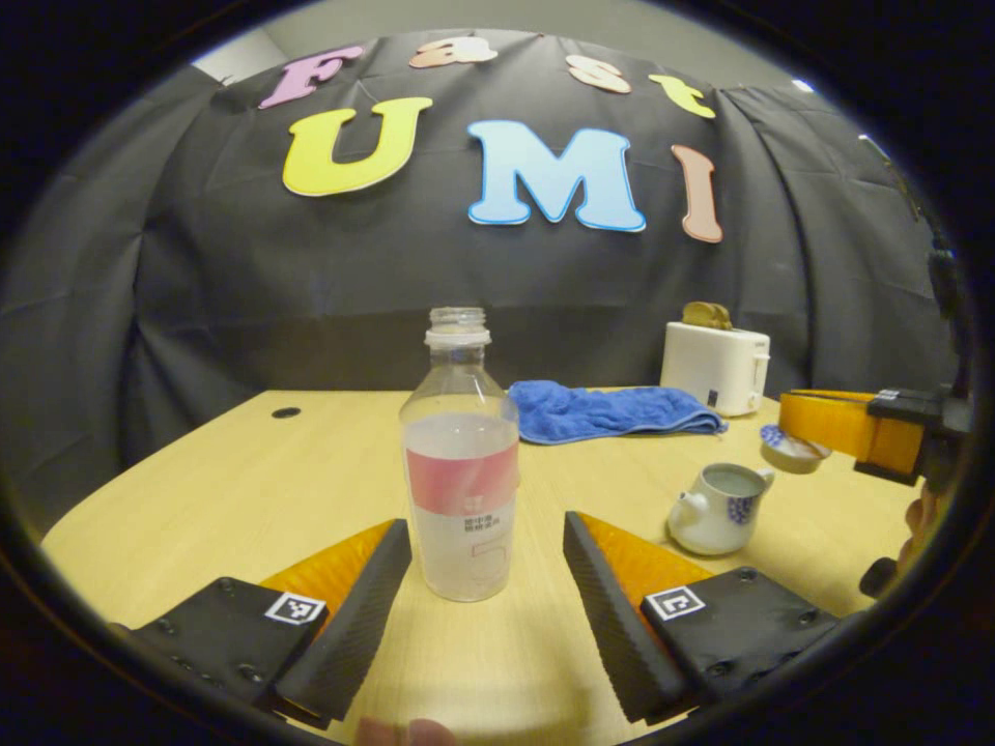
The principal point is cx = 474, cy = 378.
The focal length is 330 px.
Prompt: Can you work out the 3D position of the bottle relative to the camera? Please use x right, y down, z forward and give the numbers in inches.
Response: (-0.3, 0.6, 5.8)

